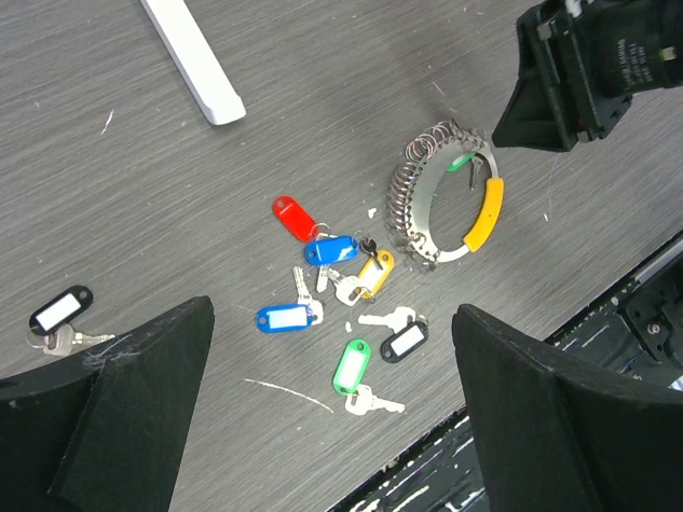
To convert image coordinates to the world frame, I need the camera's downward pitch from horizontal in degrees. 74°
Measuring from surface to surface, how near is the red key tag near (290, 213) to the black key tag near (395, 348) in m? 0.108 m
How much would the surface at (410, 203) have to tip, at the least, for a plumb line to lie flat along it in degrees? 87°
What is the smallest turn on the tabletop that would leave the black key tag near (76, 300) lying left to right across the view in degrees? 40°
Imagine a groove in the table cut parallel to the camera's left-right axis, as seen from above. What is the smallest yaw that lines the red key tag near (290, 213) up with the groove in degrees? 44°
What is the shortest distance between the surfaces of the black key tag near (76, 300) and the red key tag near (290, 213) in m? 0.158 m
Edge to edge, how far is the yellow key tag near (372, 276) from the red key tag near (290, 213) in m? 0.050 m
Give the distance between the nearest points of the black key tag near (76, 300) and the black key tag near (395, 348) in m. 0.237 m
